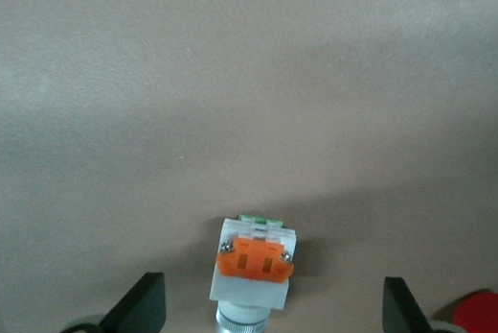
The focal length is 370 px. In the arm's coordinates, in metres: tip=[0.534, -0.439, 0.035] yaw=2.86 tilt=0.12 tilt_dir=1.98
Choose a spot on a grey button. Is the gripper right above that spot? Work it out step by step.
Grey button: pixel (254, 276)
Spot straight below the gripper: (274, 287)
Error right in the image ~ -0.009 m
Error up in the image ~ 0.007 m
Image right, in the arm's axes = (cos(yaw), sin(yaw)) = (cos(2.86), sin(2.86)) = (-0.961, 0.278)
Image up, in the arm's axes = (-sin(yaw), cos(yaw)) = (-0.278, -0.961)
Move = error right * image right + error up * image up = -0.009 * (-0.961, 0.278) + 0.007 * (-0.278, -0.961) = (0.007, -0.009) m
Goal = tip + move = (0.534, -0.439) + (0.007, -0.009) = (0.541, -0.448) m
Distance to move = sqrt(0.007**2 + (-0.009)**2) = 0.011 m
Lined up (within 0.02 m)? 0.011 < 0.02, so yes
